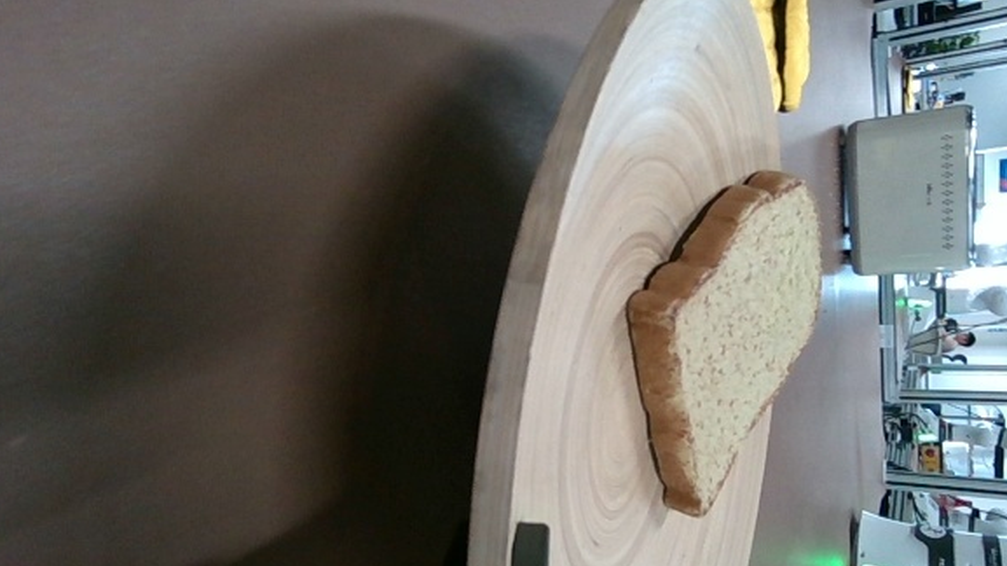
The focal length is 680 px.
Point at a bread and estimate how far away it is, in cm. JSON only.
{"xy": [723, 317], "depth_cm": 24.7}
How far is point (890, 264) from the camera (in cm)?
107.0
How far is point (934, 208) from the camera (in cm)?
100.3
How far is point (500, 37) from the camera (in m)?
0.241
